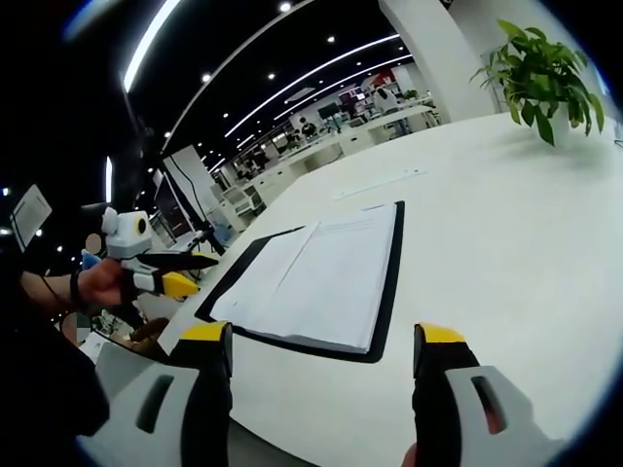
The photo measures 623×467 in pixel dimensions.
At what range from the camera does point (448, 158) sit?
46.2 cm

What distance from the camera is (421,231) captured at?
0.296 metres

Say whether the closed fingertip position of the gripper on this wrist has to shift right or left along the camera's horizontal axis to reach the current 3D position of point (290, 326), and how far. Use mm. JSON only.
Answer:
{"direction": "left", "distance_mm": 42}

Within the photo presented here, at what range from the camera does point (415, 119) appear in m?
3.798

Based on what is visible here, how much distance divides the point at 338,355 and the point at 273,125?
650.8cm

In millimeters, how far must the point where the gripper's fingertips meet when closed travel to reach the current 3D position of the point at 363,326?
96

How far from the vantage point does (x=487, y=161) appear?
1.137 ft

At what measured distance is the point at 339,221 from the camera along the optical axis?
44.5cm

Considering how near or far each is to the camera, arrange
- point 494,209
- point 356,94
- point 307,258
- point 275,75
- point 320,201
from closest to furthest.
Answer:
point 494,209 → point 307,258 → point 320,201 → point 275,75 → point 356,94

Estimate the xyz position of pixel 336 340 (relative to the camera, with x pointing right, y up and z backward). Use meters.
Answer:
(0.019, -0.110, -0.204)

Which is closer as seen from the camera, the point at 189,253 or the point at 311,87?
the point at 189,253

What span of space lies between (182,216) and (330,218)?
19.87 inches

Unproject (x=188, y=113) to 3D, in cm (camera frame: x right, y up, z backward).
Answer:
(-250.6, 239.9, -281.0)

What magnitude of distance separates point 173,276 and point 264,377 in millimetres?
169

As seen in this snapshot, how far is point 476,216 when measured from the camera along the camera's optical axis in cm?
24.9

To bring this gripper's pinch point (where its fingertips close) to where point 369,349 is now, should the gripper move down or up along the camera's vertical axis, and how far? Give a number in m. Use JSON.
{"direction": "down", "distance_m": 0.053}

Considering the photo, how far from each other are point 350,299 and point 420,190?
297mm

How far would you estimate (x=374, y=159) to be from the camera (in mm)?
791

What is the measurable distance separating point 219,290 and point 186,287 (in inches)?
12.33

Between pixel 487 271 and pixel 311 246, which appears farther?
pixel 311 246

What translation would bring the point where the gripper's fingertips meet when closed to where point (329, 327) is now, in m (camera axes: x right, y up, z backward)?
(0.008, -0.042, -0.099)

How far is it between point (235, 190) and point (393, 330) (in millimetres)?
3524

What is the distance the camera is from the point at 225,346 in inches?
4.35

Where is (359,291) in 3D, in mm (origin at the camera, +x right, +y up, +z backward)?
(51, -67, -252)

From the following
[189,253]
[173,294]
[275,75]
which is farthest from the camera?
[275,75]

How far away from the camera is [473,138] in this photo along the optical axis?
1.614 ft

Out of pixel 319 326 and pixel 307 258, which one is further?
pixel 307 258
